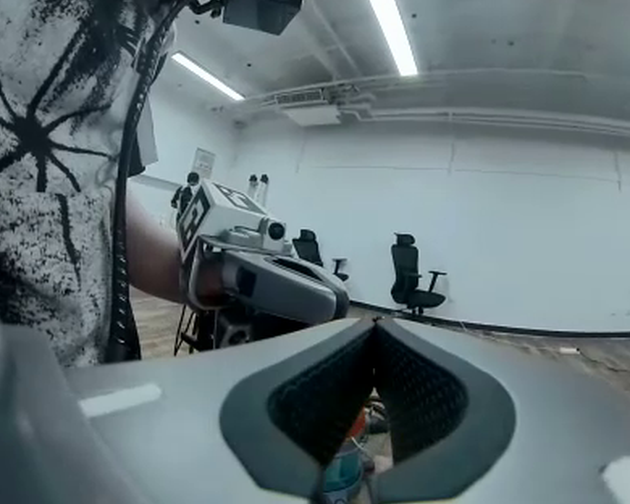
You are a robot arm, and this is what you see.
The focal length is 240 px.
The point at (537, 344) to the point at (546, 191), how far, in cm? 196.5
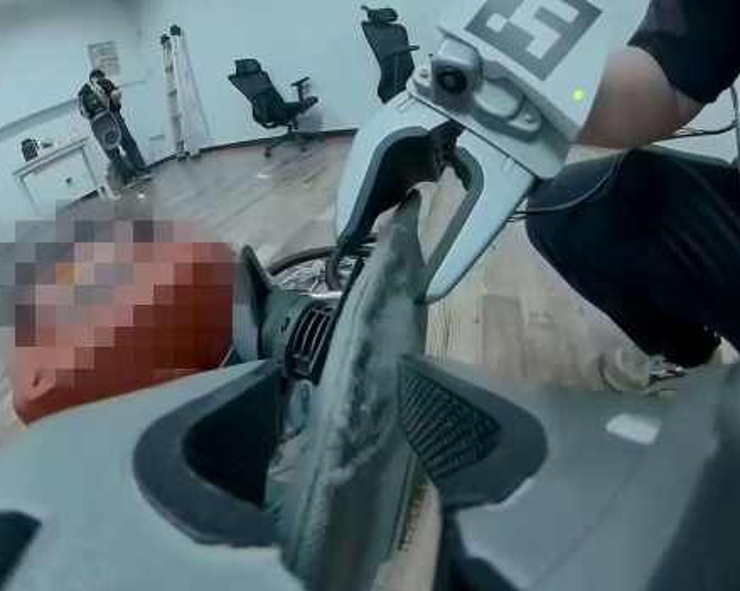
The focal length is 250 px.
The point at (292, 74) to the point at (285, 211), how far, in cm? 210.0
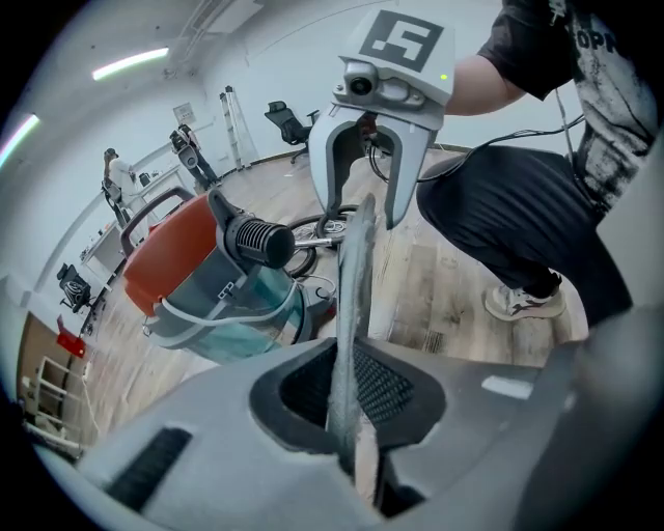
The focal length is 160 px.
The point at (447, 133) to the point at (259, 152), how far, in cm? 364.0
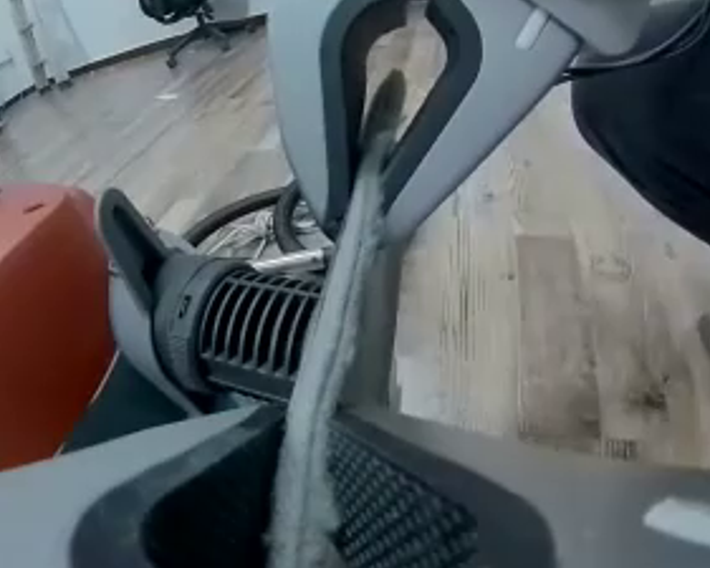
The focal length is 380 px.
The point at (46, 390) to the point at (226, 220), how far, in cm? 67.2
